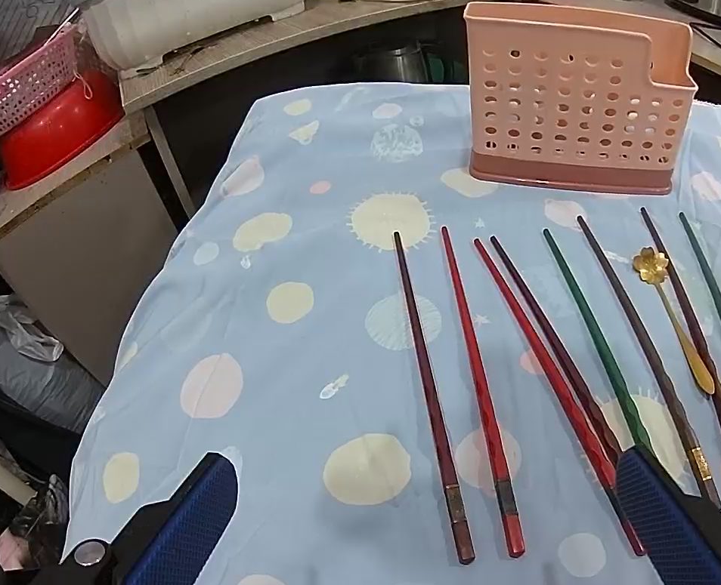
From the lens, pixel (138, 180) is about 0.68 m away.
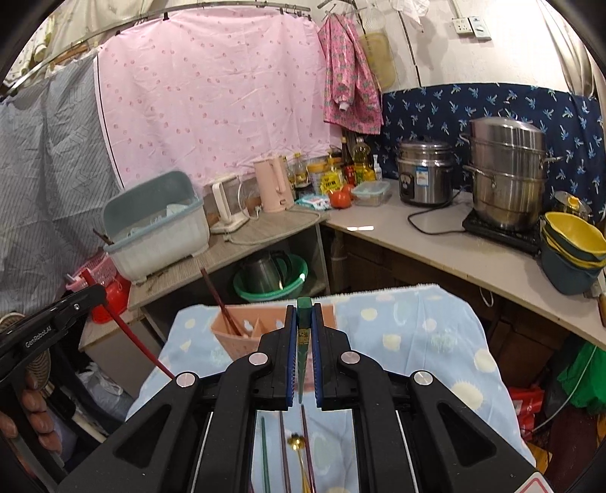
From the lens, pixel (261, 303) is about 0.92 m away.
